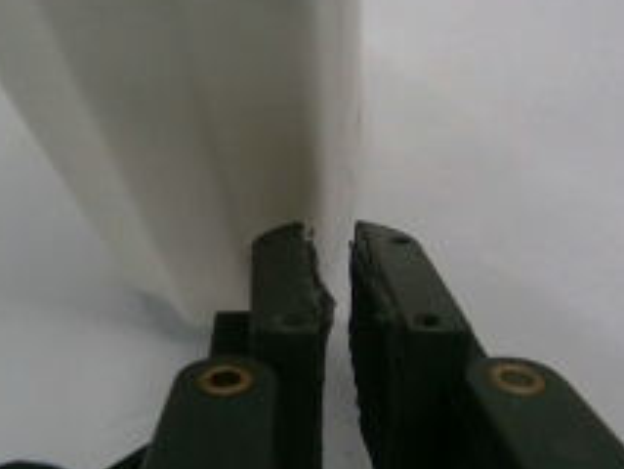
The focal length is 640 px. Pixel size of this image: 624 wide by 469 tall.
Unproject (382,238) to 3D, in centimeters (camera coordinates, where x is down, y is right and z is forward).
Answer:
(0.1, 1.0, 9.4)

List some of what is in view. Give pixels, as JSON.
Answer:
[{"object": "white bottle", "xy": [168, 65]}]

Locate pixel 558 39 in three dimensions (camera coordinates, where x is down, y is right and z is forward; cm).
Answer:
(-4.7, 5.9, 15.8)

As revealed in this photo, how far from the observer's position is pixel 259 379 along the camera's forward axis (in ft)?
0.220

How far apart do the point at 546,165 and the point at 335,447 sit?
75mm

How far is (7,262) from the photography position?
135mm

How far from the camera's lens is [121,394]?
12.0 centimetres

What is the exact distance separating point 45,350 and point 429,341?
0.282ft

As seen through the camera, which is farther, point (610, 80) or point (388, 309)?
point (610, 80)

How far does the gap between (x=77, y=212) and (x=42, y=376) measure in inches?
1.49

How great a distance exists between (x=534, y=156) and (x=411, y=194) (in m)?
0.029

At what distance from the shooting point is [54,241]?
0.450 feet

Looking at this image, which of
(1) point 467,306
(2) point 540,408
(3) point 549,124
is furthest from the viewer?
(3) point 549,124

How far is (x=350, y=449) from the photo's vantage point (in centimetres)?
11.3

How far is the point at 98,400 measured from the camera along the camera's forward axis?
120 millimetres

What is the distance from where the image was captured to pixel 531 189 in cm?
13.8

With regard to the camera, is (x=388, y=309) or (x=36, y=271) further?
(x=36, y=271)

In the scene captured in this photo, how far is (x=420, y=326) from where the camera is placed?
0.238 ft
